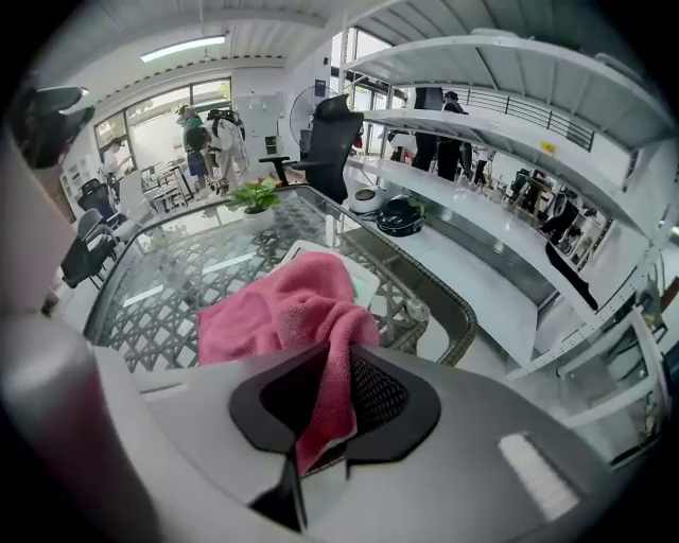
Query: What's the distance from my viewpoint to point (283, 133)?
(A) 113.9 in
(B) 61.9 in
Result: (A) 113.9 in
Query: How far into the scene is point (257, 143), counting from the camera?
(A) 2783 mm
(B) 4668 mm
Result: (A) 2783 mm
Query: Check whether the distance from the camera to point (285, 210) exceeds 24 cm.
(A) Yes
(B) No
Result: (A) Yes
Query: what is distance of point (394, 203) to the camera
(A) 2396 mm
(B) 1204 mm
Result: (B) 1204 mm
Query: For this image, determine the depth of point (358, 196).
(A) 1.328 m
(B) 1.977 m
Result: (A) 1.328 m
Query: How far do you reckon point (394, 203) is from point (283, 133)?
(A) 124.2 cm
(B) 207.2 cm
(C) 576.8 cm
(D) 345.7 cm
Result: (D) 345.7 cm
